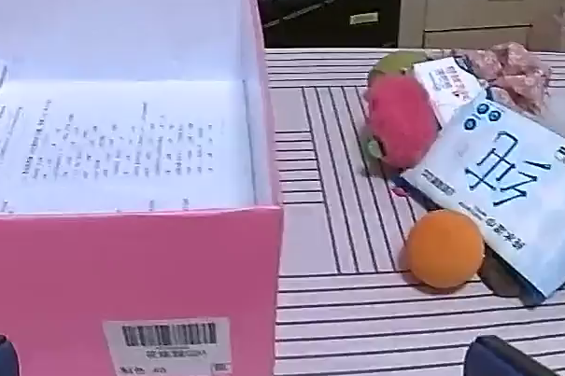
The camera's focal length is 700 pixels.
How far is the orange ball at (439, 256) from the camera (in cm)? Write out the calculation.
Real span ≈ 4.0 cm
Edge pixels: (422, 282), (466, 216)
Span in pixels = √((466 − 422)² + (282 − 216)²) = 79 px
Depth = focal length × real span ÷ span in pixels = 700 × 4.0 ÷ 79 = 35.4 cm
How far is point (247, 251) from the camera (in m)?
0.246
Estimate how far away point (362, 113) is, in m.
0.476
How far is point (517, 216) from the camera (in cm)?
34.1
